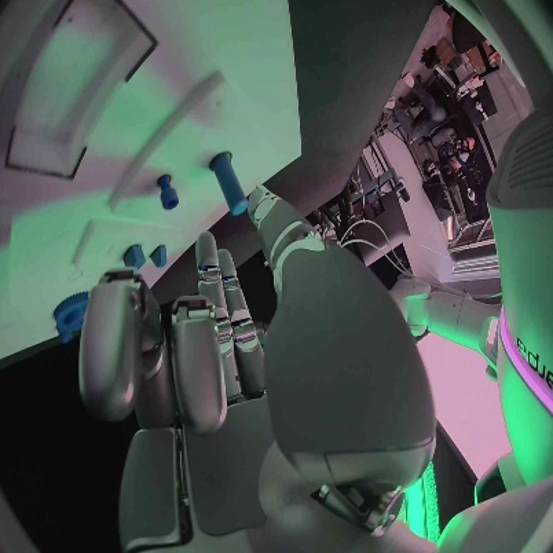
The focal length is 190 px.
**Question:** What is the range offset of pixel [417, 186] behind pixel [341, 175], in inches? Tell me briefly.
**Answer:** It's 75.9 inches farther away.

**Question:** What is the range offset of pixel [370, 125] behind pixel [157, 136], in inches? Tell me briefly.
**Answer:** It's 6.5 inches farther away.

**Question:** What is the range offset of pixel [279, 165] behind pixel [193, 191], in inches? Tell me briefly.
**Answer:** It's 2.7 inches farther away.

